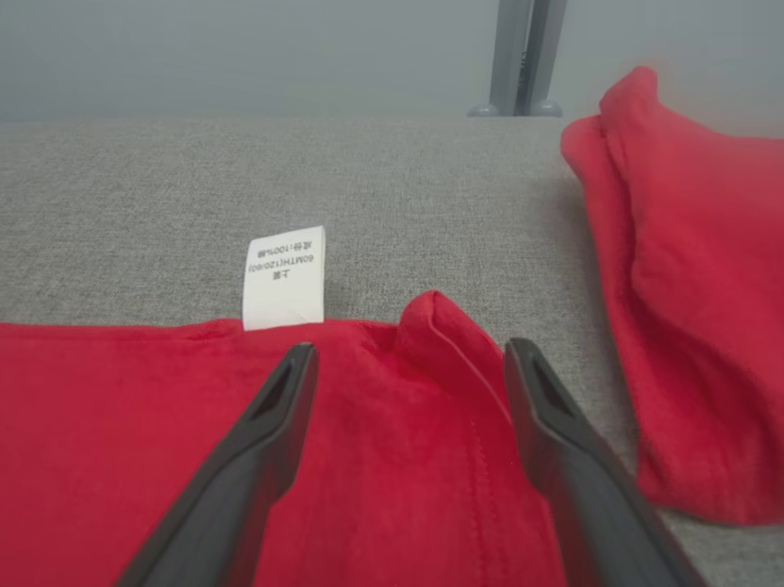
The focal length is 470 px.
Query: Give me the depth of the white label. Measure in centimeters.
Result: 14.0 cm.
Query: will need to grip the white label, how wide is it
Measure in centimeters.
Result: 2.5 cm.
Query: Estimate how far from the lens the grey metal post is. Measure in centimeters.
Result: 49.7 cm.
Query: dist the white label to the grey metal post? Measure in centimeters.
Result: 50.2 cm.
